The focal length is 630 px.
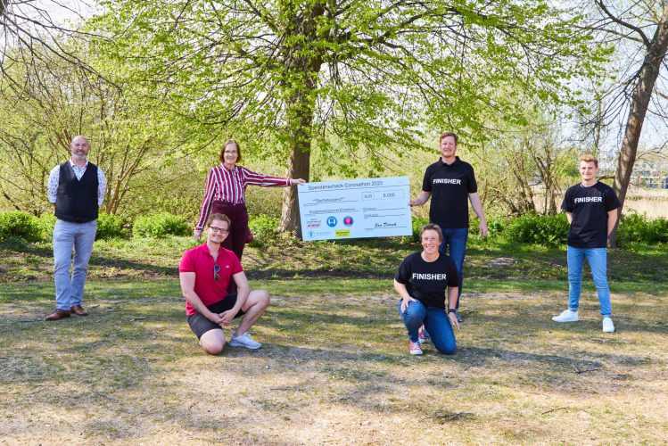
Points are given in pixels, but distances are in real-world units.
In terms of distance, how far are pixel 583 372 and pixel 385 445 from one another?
2.20 meters

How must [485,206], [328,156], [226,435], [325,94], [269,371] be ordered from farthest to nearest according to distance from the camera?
[485,206] → [328,156] → [325,94] → [269,371] → [226,435]

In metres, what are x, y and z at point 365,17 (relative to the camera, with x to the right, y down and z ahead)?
(0.64, -4.22, 12.85)

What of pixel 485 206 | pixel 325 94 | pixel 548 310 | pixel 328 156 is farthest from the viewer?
pixel 485 206

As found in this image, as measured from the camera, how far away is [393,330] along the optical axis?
6395mm

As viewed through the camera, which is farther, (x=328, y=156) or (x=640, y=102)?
(x=328, y=156)

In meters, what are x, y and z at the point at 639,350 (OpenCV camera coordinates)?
(2.77, 1.16, 5.69)

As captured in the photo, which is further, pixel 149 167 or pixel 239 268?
pixel 149 167

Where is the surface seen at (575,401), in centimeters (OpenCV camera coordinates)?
(166, 123, 429)

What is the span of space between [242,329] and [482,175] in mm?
16775

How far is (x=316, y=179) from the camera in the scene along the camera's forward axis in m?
16.7

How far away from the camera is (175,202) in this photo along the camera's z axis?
2245cm

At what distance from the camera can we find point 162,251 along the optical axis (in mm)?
14734

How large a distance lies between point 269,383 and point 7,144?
1938 centimetres

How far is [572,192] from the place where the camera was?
21.5 feet

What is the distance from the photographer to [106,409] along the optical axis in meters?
3.97

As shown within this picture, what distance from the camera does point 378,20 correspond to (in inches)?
536

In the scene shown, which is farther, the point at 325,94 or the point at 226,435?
the point at 325,94

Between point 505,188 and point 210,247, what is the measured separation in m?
17.4

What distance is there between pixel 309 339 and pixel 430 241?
157 centimetres

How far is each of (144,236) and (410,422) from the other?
49.0 ft

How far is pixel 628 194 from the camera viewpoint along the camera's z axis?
23.7 m

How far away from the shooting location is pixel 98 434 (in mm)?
3604
